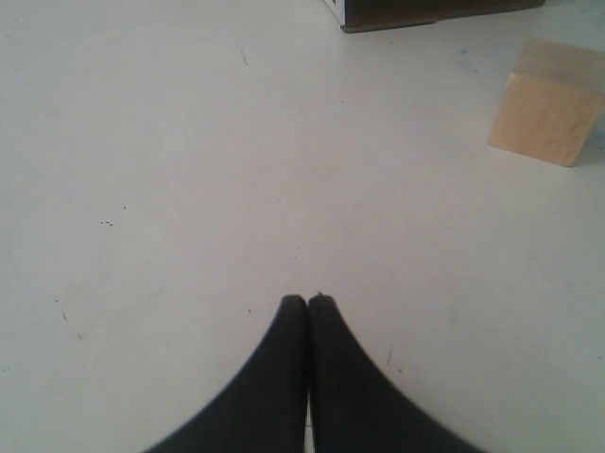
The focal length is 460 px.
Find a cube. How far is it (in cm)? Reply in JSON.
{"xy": [550, 115], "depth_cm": 29.9}
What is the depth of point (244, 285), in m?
0.24
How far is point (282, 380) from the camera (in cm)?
7.8
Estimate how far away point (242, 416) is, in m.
0.07
